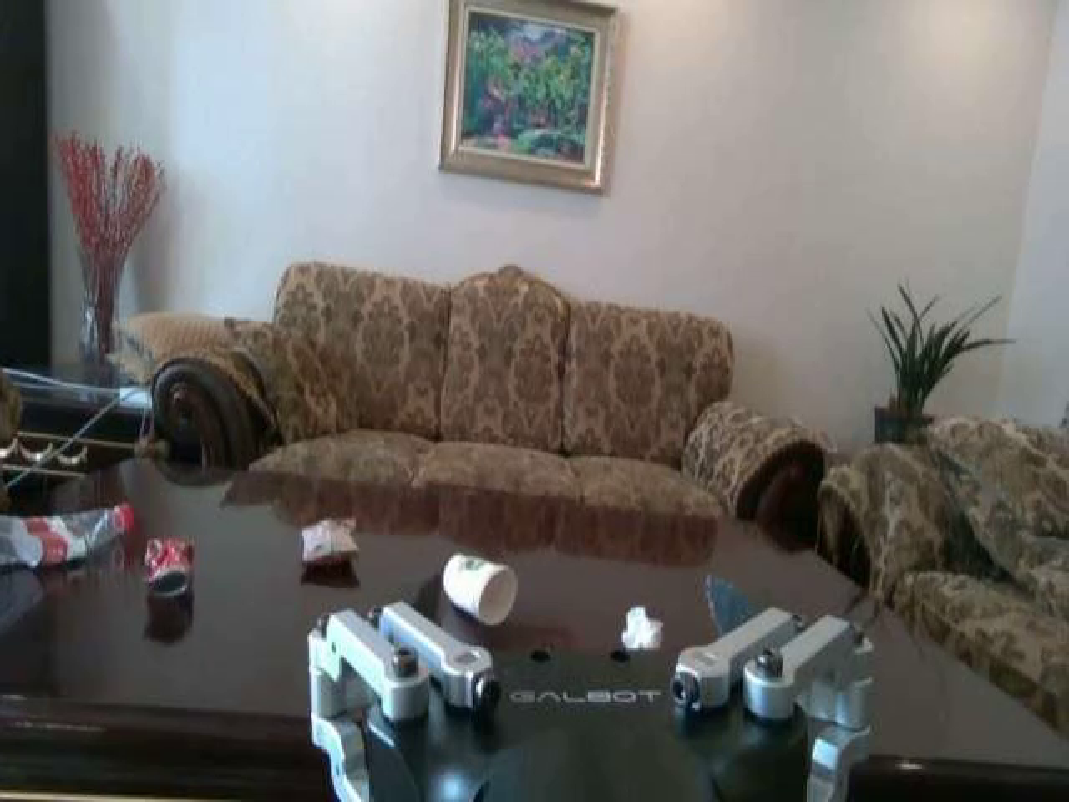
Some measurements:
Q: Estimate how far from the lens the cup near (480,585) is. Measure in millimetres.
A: 793 mm.
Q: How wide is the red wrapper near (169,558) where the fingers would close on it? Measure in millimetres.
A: 61 mm.
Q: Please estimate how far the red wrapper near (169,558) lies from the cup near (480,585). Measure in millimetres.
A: 434 mm.
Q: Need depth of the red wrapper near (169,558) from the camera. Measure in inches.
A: 29.7 in.
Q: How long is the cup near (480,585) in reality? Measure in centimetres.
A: 12.1 cm.
